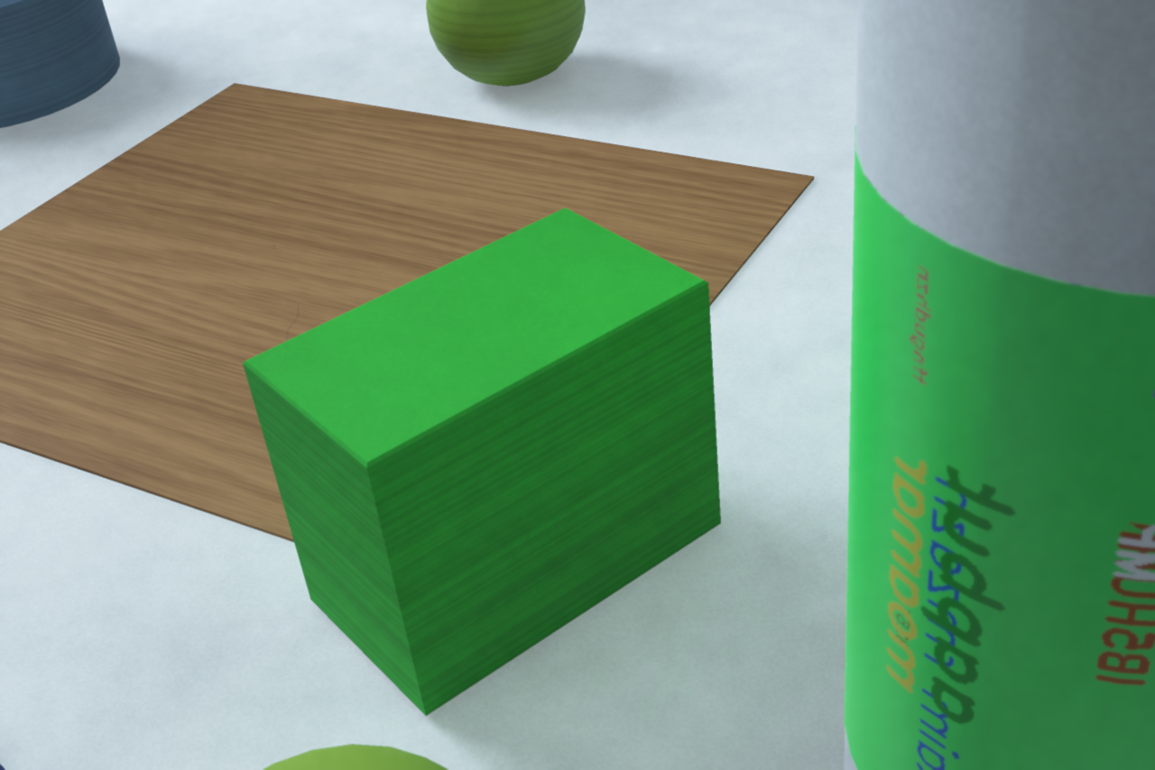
For this image, determine the depth of the block at <494, 447>. Measure in inches.
11.3 inches

How far off is the point at <1134, 558> from whoever took this picture? Measure in inches.
6.7 inches

Which has the larger distance to the camera, the point at <874, 682> or the point at <401, 691>?
the point at <401, 691>

What is the range offset of the point at <595, 562> behind the point at <925, 635>? Measure in inches.
4.9 inches

